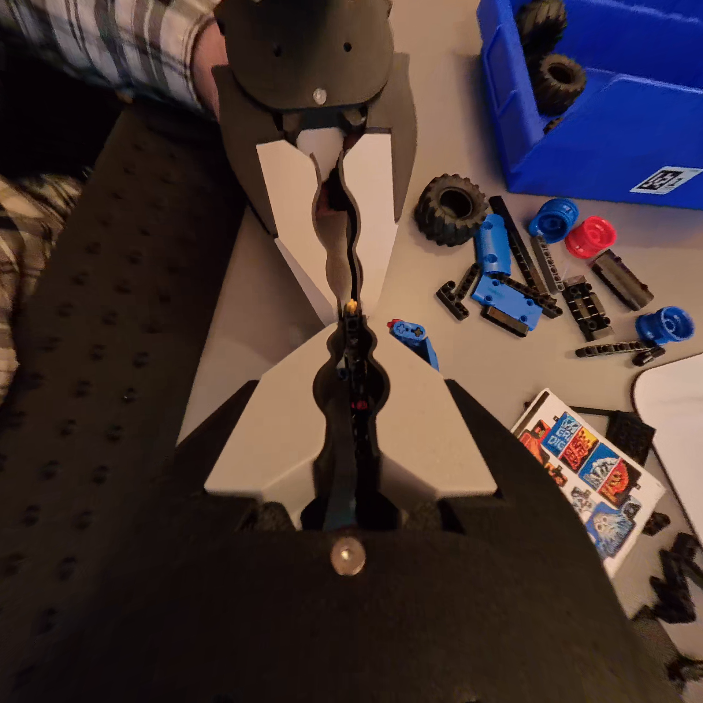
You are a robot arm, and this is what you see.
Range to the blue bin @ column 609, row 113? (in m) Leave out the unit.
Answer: 0.199
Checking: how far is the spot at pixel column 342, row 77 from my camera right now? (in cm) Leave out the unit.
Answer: 13.1
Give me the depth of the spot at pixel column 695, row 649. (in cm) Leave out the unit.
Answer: 19.4
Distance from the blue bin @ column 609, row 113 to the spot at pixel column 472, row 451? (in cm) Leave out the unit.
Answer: 26.6
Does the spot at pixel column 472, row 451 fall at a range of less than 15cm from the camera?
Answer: Yes
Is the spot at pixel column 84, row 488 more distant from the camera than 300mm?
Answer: No
